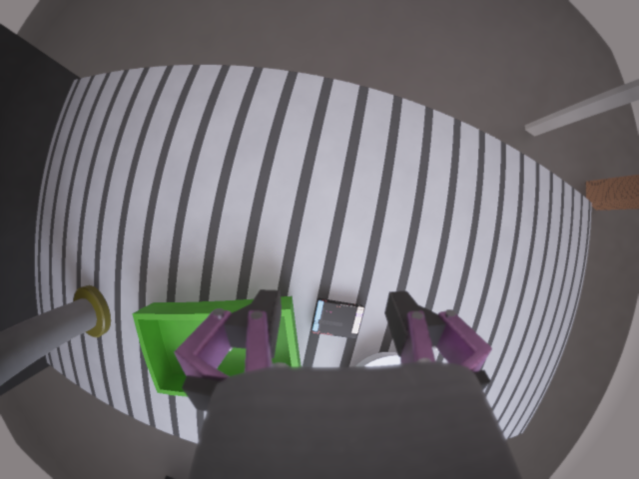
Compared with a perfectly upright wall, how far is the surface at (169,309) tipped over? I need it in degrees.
1°
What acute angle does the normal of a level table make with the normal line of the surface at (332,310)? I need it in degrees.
0°
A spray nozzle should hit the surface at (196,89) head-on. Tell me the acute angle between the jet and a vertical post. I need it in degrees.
0°
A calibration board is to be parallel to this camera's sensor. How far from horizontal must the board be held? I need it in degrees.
5°
